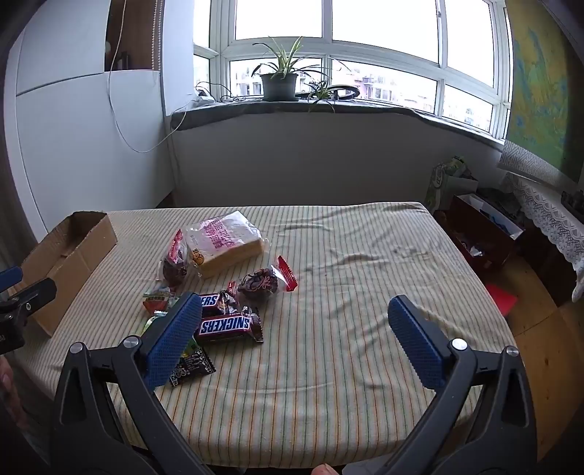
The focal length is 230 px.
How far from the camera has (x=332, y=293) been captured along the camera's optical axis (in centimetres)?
27.2

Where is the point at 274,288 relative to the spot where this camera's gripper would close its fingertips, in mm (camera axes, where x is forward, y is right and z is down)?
(126, -23, 30)

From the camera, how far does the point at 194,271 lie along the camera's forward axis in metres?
0.298

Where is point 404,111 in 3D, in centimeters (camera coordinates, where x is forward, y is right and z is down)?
(67.7, 41.3, -44.5)

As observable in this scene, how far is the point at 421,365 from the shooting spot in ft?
0.213

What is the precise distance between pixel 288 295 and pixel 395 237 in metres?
0.216

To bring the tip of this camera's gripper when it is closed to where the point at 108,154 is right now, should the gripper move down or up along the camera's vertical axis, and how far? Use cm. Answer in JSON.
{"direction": "up", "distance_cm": 25.4}

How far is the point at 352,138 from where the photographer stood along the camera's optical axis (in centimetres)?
73.9

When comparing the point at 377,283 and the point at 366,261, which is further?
the point at 366,261

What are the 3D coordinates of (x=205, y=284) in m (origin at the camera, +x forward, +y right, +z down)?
(0.280, -0.117, 0.072)

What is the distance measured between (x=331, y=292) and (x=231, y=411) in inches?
7.20

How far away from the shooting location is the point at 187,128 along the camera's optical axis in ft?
2.374

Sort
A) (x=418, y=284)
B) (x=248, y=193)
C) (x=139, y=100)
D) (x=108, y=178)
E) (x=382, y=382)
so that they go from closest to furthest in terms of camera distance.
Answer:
1. (x=382, y=382)
2. (x=418, y=284)
3. (x=108, y=178)
4. (x=139, y=100)
5. (x=248, y=193)

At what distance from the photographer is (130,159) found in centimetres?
55.3

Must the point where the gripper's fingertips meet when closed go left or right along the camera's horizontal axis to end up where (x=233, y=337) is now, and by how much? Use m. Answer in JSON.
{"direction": "left", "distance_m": 0.062}

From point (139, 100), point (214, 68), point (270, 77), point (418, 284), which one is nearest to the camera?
point (418, 284)

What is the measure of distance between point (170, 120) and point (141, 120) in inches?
6.01

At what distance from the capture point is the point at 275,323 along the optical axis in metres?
0.234

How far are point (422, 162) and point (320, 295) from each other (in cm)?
79.5

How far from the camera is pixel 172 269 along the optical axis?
255mm

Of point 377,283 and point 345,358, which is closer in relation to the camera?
point 345,358

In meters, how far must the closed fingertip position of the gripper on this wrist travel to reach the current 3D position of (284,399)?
0.121

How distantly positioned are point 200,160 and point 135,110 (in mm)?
341

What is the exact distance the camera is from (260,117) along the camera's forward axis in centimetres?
70.8

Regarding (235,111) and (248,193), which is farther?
(248,193)

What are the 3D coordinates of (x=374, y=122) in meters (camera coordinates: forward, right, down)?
(0.704, 0.291, -0.387)
